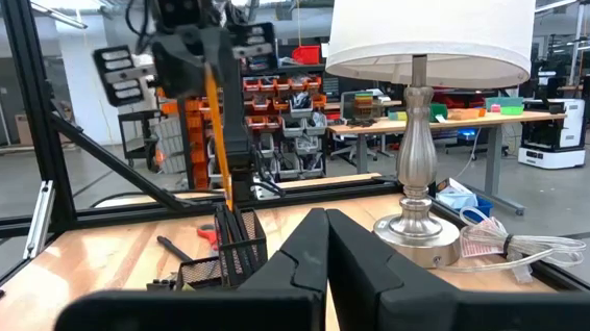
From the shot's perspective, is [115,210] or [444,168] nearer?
[115,210]

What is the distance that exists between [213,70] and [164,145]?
2780mm

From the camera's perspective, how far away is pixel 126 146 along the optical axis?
181.60 inches

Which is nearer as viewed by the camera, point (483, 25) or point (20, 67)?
point (483, 25)

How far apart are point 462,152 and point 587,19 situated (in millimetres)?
2515

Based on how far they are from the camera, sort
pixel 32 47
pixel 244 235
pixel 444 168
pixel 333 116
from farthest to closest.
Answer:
pixel 444 168 > pixel 333 116 > pixel 32 47 > pixel 244 235

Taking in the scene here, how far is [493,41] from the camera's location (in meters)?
0.37

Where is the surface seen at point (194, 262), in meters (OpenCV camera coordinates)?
(-0.133, 0.129, 0.444)

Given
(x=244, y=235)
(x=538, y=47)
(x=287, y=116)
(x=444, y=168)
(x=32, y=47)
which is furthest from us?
(x=538, y=47)

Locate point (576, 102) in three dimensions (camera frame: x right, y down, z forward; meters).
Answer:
(2.935, -0.656, 3.470)

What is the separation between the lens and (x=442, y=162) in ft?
13.17

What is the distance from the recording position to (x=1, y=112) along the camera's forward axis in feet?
15.42

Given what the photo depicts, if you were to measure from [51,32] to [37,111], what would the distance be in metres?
5.15

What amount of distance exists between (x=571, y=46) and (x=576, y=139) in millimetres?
1672

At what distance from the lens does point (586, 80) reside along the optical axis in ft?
11.59

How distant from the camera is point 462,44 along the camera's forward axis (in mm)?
369

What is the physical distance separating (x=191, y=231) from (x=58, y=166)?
11.41 inches

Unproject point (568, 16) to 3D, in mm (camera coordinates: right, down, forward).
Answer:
(3741, -2045, 4555)

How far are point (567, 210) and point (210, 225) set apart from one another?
121.45 inches

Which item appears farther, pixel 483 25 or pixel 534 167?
pixel 534 167

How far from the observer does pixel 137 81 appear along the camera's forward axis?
13.31 inches

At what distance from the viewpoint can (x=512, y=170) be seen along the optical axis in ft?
12.31

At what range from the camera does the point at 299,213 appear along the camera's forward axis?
2.266 feet
